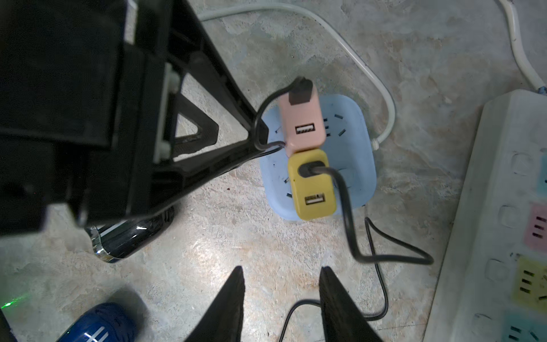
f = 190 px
what's the side-to-side gap from the fingers to the white power strip
A rough figure will do.
Right by 169 mm
what's the side-to-side gap from the fingers to the pink adapter @ (304,133)
A rough figure will do.
Right by 16 mm
what's the side-to-side gap from the fingers to the yellow adapter @ (314,198)
A rough figure will do.
Right by 22 mm
how far is the pink adapter @ (304,133) off the gripper line vertically in the hand cam
A rough figure will do.
Up by 53 mm
In the approach direction, what's the distance between the fingertips and the yellow adapter @ (314,198)? A rough figure will do.
37 mm
